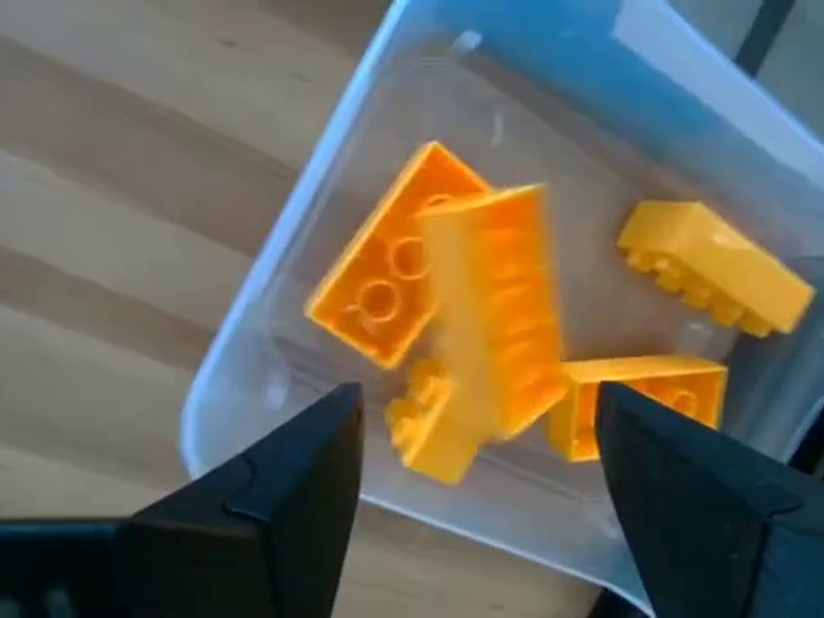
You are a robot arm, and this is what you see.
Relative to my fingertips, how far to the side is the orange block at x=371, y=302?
2.9 cm left, roughly.
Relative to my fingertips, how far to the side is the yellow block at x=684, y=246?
7.5 cm right, roughly.
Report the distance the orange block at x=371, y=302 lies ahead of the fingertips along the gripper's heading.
5.9 cm from the fingertips.
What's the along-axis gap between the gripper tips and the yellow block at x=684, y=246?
9.1 cm in the pointing direction.
